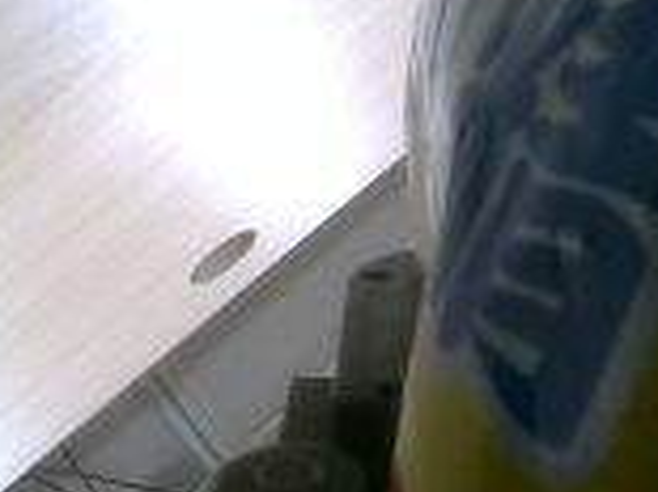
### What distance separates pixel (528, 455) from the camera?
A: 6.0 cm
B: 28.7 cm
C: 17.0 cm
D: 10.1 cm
A

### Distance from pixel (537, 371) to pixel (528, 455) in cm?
0.6 cm

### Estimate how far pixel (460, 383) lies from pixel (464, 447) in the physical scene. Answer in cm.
0.4 cm

